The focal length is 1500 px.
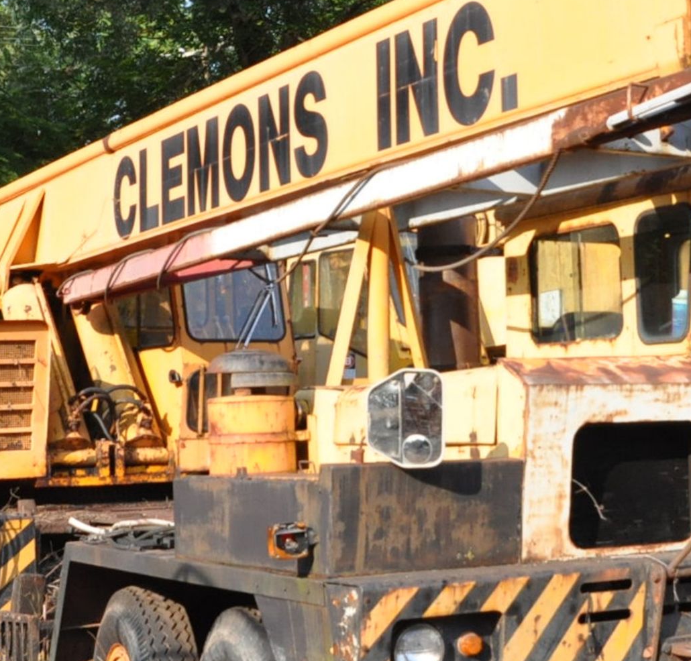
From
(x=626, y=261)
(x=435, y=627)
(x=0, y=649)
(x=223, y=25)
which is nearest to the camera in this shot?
(x=435, y=627)

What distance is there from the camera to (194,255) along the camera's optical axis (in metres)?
6.99

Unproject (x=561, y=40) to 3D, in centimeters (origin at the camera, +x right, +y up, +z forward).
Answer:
(70, 94, 483)

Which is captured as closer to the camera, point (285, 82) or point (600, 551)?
point (600, 551)

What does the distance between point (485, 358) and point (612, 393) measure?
3.97 ft

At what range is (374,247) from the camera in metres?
5.76

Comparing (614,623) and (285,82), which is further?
(285,82)

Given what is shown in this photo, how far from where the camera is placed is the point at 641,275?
5.49 metres

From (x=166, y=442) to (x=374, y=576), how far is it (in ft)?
14.5

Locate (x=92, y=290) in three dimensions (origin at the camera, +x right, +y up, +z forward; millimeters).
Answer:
(-1407, 223, 8416)

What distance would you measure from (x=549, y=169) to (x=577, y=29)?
0.47 meters

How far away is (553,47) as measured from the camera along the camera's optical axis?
4.86m

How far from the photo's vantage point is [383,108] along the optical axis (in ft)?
18.5

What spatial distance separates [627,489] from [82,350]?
4.73m

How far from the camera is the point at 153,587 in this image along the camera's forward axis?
21.0 ft

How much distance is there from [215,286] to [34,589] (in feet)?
7.00

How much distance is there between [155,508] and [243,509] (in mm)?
3179

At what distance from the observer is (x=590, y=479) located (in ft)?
16.8

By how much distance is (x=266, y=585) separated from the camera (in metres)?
4.96

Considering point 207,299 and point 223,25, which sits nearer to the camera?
point 207,299

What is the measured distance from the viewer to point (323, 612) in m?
4.59

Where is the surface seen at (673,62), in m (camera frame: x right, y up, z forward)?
(0.98, 0.80, 4.43)

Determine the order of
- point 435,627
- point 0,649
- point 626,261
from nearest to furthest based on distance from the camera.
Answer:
1. point 435,627
2. point 626,261
3. point 0,649
